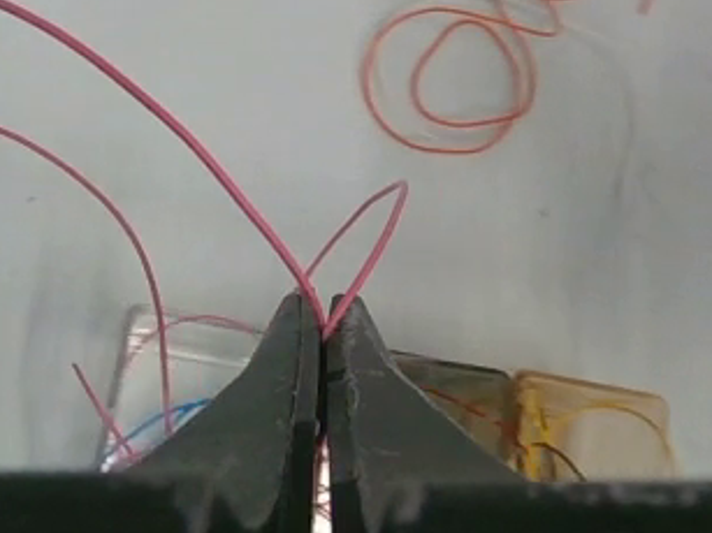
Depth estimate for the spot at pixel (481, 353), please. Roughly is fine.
0.45 metres
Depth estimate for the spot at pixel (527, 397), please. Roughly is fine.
0.38 metres
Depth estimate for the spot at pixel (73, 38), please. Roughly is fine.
0.39 metres
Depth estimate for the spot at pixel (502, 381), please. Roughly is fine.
0.38 metres
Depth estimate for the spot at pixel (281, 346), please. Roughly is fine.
0.12 metres
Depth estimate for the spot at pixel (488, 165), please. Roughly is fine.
0.47 metres
